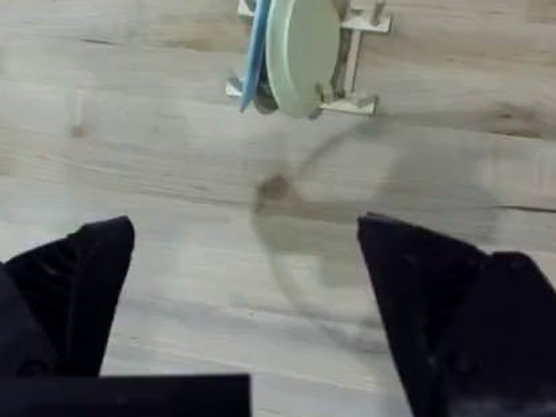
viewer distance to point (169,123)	44.4 centimetres
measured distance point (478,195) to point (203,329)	26.8 centimetres
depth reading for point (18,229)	46.8 centimetres
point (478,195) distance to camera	42.6 centimetres
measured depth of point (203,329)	45.9 centimetres
